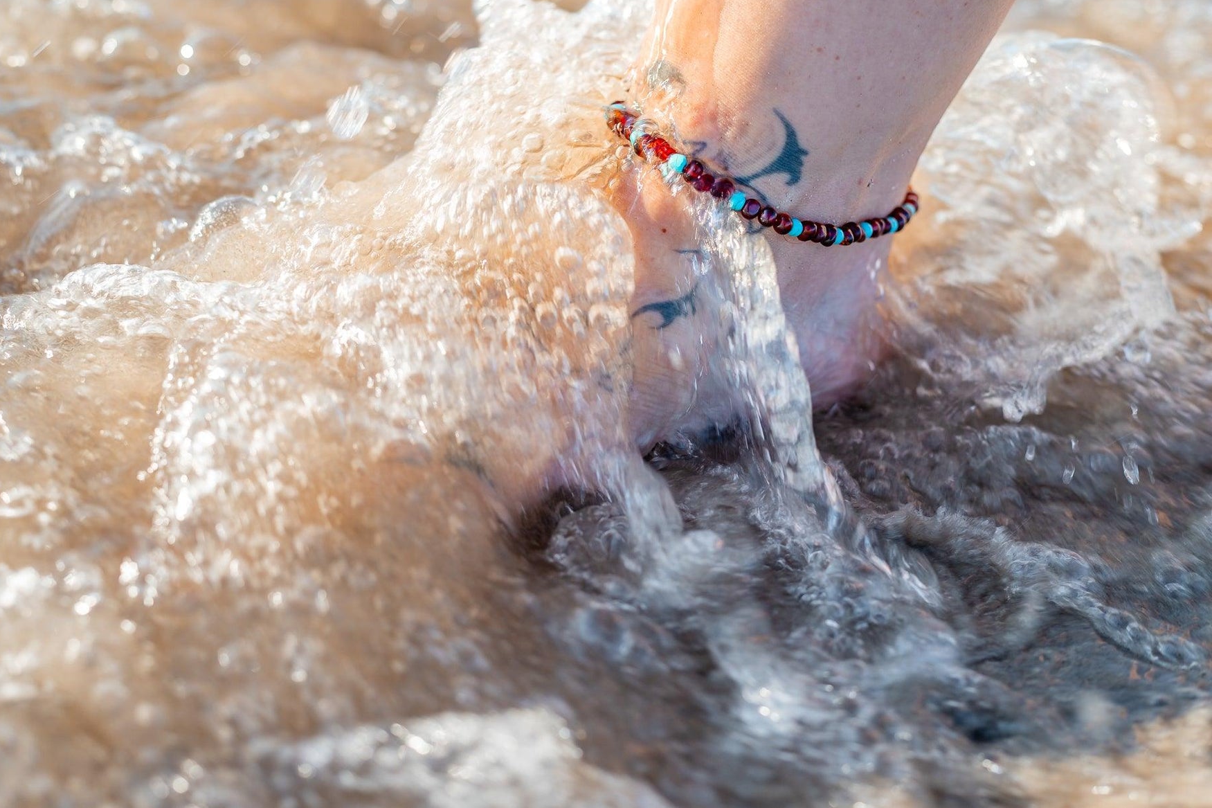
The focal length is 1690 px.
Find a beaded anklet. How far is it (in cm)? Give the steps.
Location: (734, 193)
Opposite edges: (605, 120), (901, 228)
Apparent size = sqrt((901 - 605)^2 + (228 - 120)^2) = 315 px
Actual size ≈ 8.5 cm
Depth = focal length * actual size / apparent size = 1690 * 8.5 / 315 = 45.6 cm
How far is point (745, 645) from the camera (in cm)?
39.3
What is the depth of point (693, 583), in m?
0.410
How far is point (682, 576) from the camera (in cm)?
41.1
